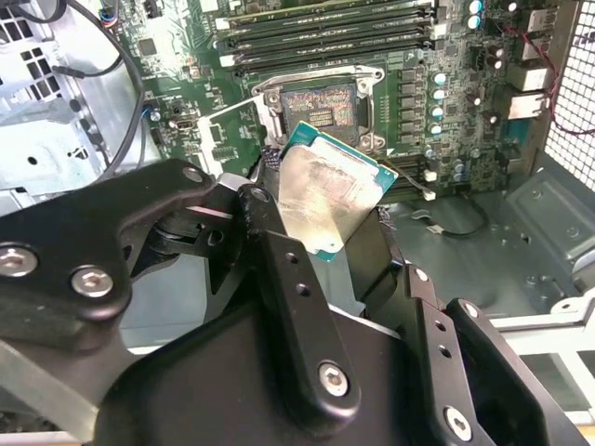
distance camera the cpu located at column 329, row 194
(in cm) 14.5 cm
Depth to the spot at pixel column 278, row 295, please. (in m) 0.075 m
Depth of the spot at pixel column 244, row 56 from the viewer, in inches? 10.6 in
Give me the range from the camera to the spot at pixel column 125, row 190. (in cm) 8.5 cm
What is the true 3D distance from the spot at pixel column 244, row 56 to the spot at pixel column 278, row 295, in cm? 24.0 cm
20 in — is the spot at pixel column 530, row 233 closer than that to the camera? yes
